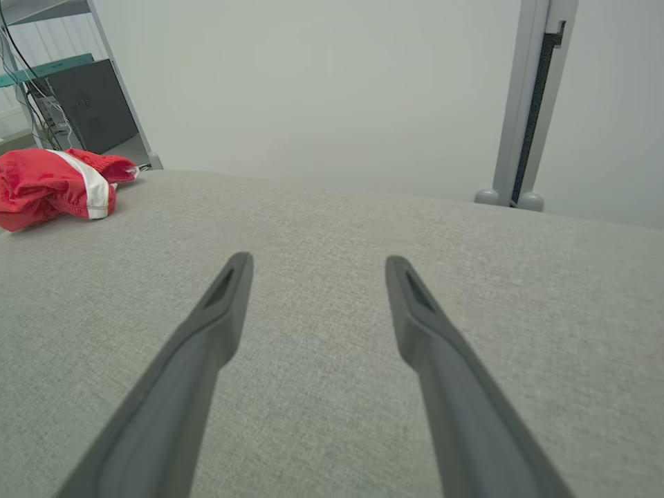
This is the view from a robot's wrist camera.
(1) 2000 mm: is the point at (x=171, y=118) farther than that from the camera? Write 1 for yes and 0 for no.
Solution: 0
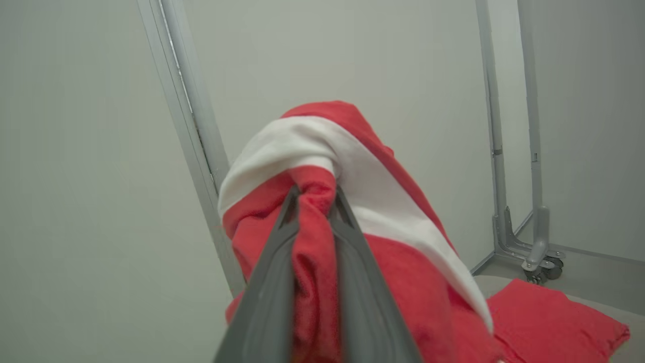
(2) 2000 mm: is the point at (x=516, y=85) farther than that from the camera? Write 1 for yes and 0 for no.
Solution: 0
